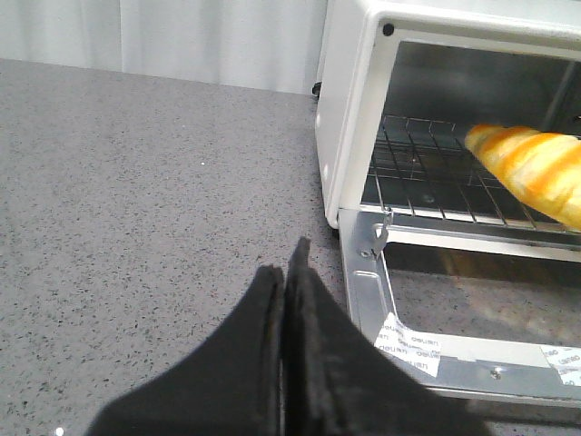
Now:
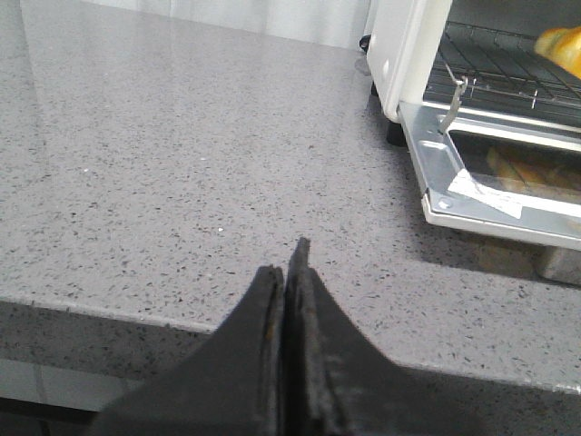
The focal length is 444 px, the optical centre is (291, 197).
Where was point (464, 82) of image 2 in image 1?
[391, 212]
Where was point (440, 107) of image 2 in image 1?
[378, 211]
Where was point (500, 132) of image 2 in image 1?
[432, 239]
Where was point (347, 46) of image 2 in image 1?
[301, 92]
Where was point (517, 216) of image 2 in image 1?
[435, 374]
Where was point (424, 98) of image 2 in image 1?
[362, 202]
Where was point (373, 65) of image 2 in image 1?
[319, 146]
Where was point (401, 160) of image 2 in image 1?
hidden
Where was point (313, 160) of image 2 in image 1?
hidden
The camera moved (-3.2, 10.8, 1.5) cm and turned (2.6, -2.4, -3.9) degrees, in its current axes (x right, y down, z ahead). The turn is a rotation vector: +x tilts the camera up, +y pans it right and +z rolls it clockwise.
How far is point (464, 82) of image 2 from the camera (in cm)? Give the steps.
Match in image 1: (391, 212)
Lens distortion: small
With the camera's turn undone = (391, 212) rotated by (-2.6, 2.4, 3.9) degrees = (409, 240)
Parallax in y = 240 − 82 = 158 px
Pixels from centre = 240 − 197 = 43 px
Depth = (focal length × move down − pixels from centre × move ahead) / parallax = (444 × 10.8 − 43 × 1.5) / 158 = (4795.2 − 64.5) / 158 = 4730.7 / 158 = 29.9 cm
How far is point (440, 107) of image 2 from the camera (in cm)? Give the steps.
Match in image 1: (378, 211)
Lens distortion: small
With the camera's turn undone = (378, 211) rotated by (-2.6, 2.4, 3.9) degrees = (396, 238)
Parallax in y = 238 − 107 = 131 px
Pixels from centre = 238 − 197 = 41 px
Depth = (focal length × move down − pixels from centre × move ahead) / parallax = (444 × 10.8 − 41 × 1.5) / 131 = (4795.2 − 61.5) / 131 = 4733.7 / 131 = 36.1 cm
